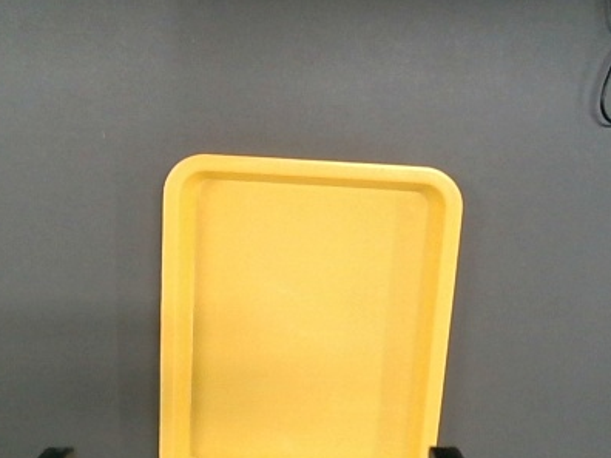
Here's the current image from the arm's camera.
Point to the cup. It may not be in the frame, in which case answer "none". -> none
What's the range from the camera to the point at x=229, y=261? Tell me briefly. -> Looking through the camera, the point at x=229, y=261 is about 56.3cm away.
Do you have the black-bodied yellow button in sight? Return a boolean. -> false
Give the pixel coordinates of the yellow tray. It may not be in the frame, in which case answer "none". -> x=310, y=332
